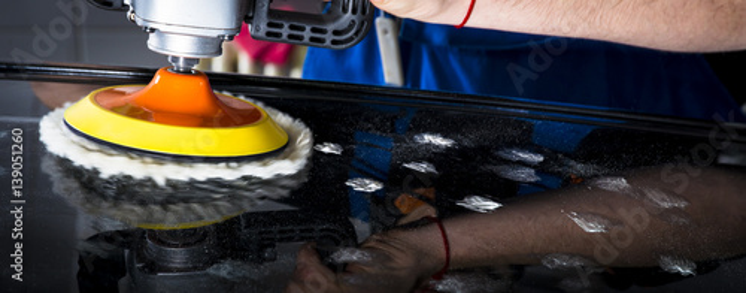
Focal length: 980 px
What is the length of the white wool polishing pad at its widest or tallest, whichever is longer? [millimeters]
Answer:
I'd put the white wool polishing pad at 175 mm.
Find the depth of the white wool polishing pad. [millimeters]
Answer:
646 mm, roughly.
